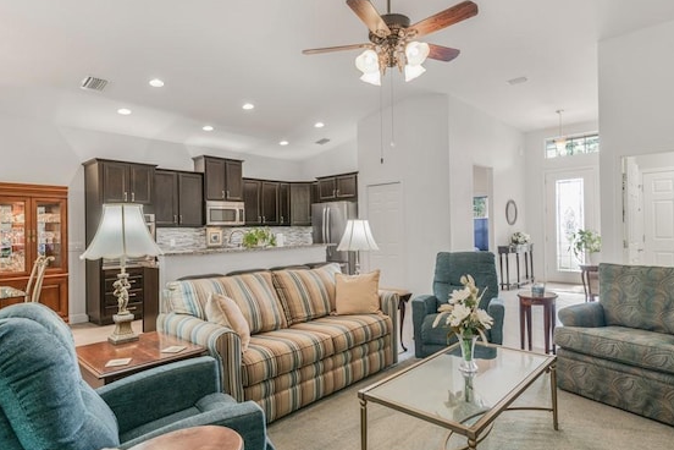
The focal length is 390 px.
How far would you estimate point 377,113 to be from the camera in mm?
6298

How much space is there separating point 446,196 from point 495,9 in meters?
2.53

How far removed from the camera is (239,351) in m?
2.34

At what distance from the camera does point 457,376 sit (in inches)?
86.7

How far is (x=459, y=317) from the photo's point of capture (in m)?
2.08

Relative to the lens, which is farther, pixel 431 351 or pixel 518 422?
pixel 431 351

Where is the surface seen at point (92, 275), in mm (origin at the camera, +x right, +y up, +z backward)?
(-3421, -714, -5551)

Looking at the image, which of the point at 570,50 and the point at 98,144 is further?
the point at 98,144

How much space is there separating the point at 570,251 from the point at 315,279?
248 inches

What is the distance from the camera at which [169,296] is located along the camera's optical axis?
9.54 ft

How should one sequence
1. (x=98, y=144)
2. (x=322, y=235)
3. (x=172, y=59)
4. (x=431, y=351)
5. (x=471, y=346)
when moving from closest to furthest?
(x=471, y=346), (x=431, y=351), (x=172, y=59), (x=98, y=144), (x=322, y=235)

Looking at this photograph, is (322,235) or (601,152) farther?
(322,235)

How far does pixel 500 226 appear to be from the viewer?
7.13 meters

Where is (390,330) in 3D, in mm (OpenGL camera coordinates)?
(471, -930, -3389)

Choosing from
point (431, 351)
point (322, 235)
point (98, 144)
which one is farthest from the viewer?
point (322, 235)

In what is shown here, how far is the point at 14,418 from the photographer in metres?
1.04

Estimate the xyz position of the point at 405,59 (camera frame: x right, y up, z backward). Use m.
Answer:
(0.49, 1.17, -2.76)

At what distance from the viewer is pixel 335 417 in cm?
258

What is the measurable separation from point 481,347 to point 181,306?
213cm

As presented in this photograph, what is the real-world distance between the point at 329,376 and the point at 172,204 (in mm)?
4617

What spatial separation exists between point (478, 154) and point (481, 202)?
51.3 inches

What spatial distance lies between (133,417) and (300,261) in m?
3.11

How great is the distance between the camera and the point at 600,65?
4268mm
